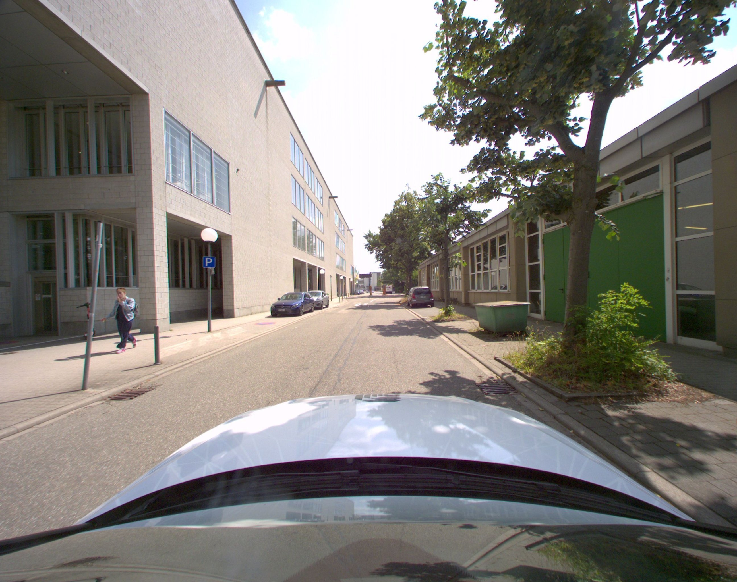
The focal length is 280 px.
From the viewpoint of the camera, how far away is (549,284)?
10.6 metres

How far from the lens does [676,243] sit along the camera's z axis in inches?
244

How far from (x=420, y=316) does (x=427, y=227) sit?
4.53 meters

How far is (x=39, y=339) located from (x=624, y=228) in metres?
19.5

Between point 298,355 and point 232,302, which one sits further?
point 232,302

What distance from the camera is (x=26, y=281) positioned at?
35.8 feet

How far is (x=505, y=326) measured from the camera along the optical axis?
26.3 feet

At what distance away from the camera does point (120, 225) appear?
12.4 m

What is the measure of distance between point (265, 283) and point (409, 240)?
13114 millimetres

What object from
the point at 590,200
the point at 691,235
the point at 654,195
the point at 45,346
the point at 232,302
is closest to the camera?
the point at 590,200

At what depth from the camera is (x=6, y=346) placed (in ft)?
29.0

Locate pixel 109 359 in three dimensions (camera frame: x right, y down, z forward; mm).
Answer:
(-6360, 1662, 6644)

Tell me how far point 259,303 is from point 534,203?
60.0 feet

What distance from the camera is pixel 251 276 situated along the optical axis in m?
18.2

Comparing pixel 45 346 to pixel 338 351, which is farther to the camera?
pixel 45 346

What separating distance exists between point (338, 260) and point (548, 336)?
54.2 metres

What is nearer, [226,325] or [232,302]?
[226,325]

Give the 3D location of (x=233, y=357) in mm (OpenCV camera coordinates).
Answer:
(-3452, 1647, 6796)

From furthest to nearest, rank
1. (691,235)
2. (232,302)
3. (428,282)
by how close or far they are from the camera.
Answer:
(428,282) → (232,302) → (691,235)

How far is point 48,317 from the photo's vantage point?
1138 cm

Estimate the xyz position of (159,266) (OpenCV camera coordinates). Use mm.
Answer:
(-8266, -880, 10641)

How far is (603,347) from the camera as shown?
390cm

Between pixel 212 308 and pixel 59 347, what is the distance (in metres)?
9.95
